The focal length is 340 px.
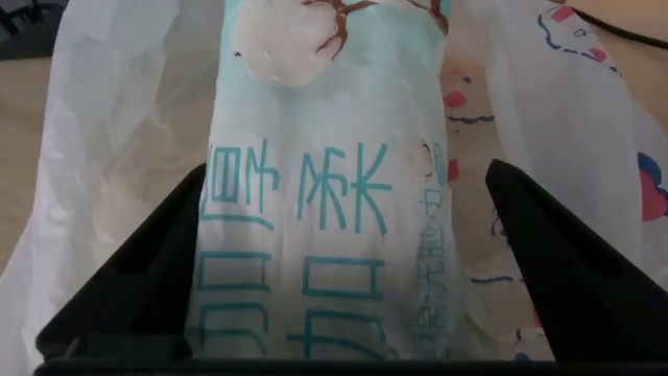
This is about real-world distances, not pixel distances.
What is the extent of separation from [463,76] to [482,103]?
0.03 meters

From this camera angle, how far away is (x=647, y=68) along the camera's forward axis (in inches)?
10.47

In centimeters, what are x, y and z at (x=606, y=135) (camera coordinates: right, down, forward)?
(9.4, -1.9, 11.5)

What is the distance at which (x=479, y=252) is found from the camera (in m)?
0.16

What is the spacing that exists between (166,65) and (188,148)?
49mm

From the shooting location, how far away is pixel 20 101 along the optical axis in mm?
368

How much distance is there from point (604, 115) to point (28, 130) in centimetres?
43.2

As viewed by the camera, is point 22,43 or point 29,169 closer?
point 29,169

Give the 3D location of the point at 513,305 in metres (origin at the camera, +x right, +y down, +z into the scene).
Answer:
(0.072, 0.046, 0.134)

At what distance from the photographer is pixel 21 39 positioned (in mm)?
487

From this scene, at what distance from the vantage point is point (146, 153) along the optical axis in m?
0.18

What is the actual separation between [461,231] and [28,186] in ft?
1.02

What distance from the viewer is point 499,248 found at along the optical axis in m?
0.16

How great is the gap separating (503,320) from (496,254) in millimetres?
35

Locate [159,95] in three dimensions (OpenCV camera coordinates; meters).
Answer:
(-0.091, -0.050, 0.181)

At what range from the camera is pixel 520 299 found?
0.14 m

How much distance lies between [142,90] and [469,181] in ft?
0.58

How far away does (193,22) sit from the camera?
0.18 metres

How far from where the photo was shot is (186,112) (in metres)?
0.20
